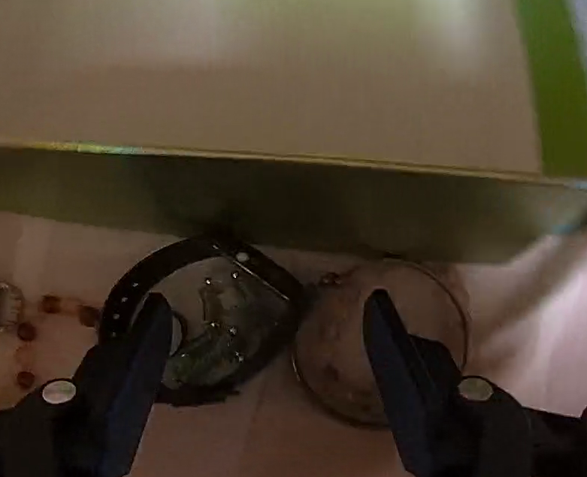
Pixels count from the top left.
I'm trying to tell which is farther from the camera, the surface at (585, 402) or the surface at (27, 30).
Answer:
surface at (27, 30)
I'm trying to tell which is farther from the camera, the surface at (384, 99) or the surface at (554, 423).
Answer:
surface at (384, 99)
Say the depth of the surface at (98, 305). [centimetres] Roughly is fine. Leave out the unit.
Answer:
17
What's the depth of the surface at (172, 234) in this frame? [centimetres] Roughly is fine. Leave out the unit.
Answer:
17
Please report the distance between the lens and the surface at (182, 413). [centimetres] Roughly is fine. Leave out the unit.
Answer:
15
Estimate the distance that separates the surface at (98, 305) and the surface at (182, 413). [centimetres] Roughly is fine. Leave out the unit.
Answer:
5
How far is the surface at (172, 234) from the surface at (27, 30)? [centimetres] Roughly is fine. Leave out the unit.
Answer:
16
